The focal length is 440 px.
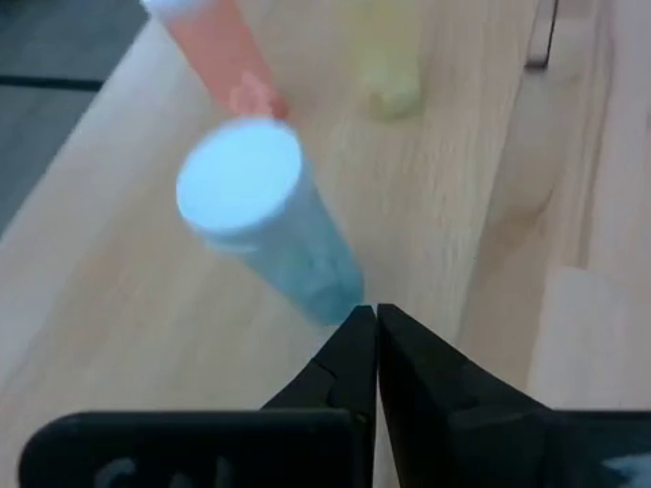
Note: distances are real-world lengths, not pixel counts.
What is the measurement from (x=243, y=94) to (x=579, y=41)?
11.78 inches

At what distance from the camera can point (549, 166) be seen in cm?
29.3

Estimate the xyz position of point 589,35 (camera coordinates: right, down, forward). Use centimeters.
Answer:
(20.2, -16.0, 33.2)

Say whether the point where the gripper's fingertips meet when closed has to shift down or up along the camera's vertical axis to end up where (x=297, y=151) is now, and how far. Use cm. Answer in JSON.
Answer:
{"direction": "up", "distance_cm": 3.8}

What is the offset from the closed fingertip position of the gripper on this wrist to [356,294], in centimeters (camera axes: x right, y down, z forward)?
(-0.3, -0.6, 1.5)

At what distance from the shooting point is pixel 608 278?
25.0 cm

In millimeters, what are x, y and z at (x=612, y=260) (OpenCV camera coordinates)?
(169, 10, 253)

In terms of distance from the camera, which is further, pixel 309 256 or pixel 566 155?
pixel 566 155

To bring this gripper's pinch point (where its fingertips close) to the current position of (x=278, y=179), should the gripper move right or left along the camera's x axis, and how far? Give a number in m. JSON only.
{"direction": "left", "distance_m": 0.020}

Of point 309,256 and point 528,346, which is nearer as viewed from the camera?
point 309,256

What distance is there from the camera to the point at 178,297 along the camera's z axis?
15.0cm

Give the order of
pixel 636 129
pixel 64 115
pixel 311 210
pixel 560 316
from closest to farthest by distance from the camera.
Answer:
pixel 311 210 → pixel 560 316 → pixel 636 129 → pixel 64 115

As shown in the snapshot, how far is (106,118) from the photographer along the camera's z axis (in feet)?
0.69

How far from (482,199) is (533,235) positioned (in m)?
0.16

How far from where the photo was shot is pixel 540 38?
1.130 ft

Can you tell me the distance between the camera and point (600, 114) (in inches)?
11.78

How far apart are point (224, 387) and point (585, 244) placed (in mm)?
233

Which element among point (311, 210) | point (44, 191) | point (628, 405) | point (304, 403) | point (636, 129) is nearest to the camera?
point (304, 403)

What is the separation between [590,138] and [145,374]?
303 mm

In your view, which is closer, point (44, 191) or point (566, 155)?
point (44, 191)

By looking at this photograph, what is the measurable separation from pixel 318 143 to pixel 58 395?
12.4cm

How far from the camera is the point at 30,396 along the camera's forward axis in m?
0.15

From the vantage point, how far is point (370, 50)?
17.9 centimetres

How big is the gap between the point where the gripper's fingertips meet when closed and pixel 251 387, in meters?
0.04

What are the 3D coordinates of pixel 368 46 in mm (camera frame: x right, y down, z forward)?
(18, -81, 181)

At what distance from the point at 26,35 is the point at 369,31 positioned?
2625 millimetres

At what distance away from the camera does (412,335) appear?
0.09 meters
